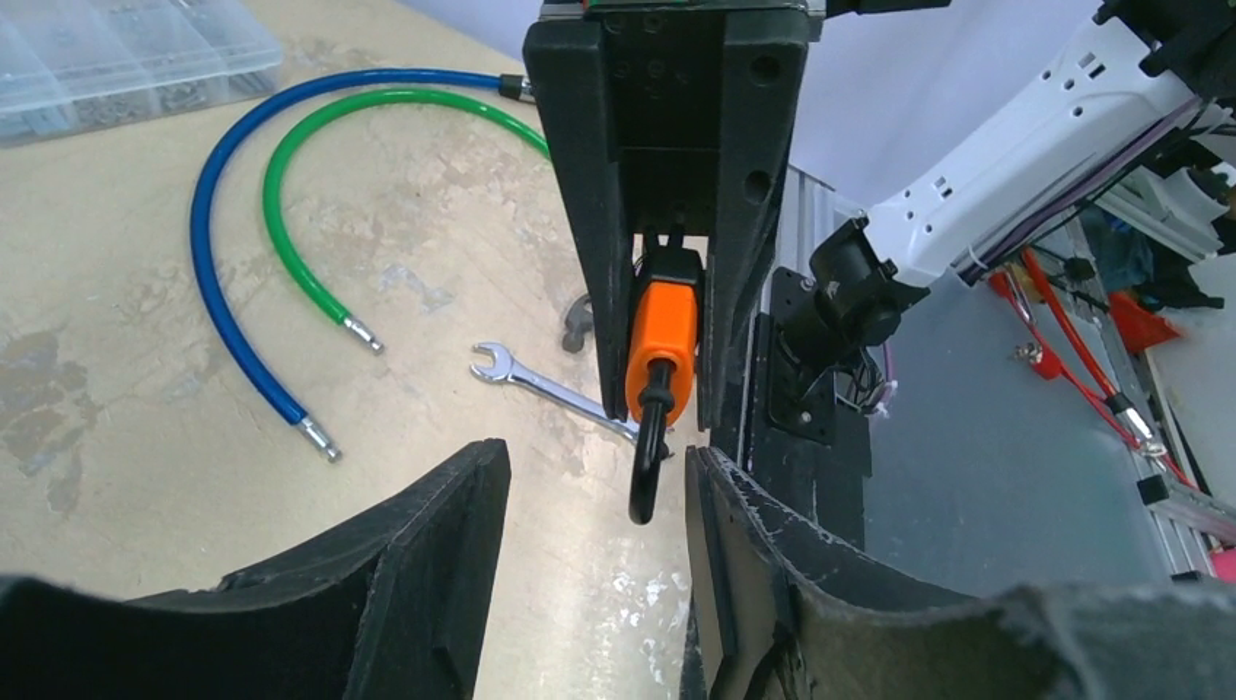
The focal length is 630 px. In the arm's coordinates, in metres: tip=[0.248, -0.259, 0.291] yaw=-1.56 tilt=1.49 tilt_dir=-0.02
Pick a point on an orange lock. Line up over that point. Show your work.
Orange lock: pixel (666, 314)
Going straight down, the gripper lands at: (441, 668)
Offset right in the picture ≈ 0.022 m
Offset up in the picture ≈ 0.053 m
Picture right, in the arm's axes = (cos(yaw), sin(yaw)) = (cos(-1.56), sin(-1.56)) = (0.011, -1.000)
Picture up, in the arm's axes = (-sin(yaw), cos(yaw)) = (1.000, 0.011)
Move = offset right × picture right + offset up × picture up = 0.022 × (0.011, -1.000) + 0.053 × (1.000, 0.011) = (0.053, -0.021) m
Goal = tip + move = (0.248, -0.259) + (0.053, -0.021) = (0.301, -0.280) m
Distance to move = √(0.053² + (-0.021)²) = 0.057 m
Already lined up (within 0.02 m)? 0.057 ≥ 0.02, so no
